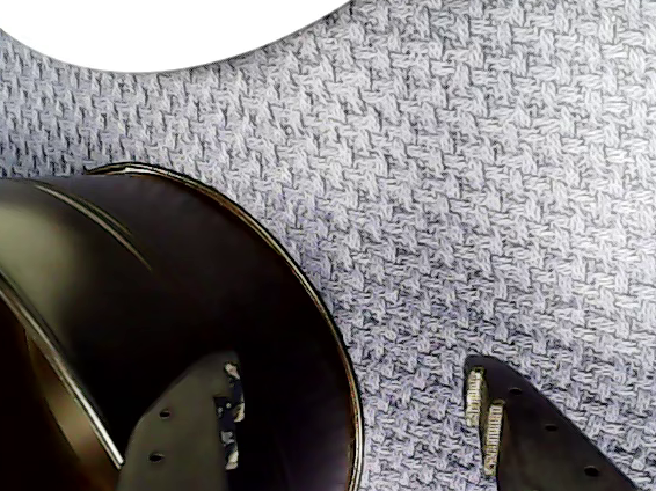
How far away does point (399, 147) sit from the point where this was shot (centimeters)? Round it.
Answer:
16 cm
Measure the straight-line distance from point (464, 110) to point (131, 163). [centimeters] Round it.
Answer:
11 cm
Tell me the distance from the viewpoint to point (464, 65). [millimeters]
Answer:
143 mm
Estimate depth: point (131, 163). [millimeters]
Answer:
200 mm
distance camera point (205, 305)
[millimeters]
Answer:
145 mm
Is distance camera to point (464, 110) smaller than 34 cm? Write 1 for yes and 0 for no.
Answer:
1
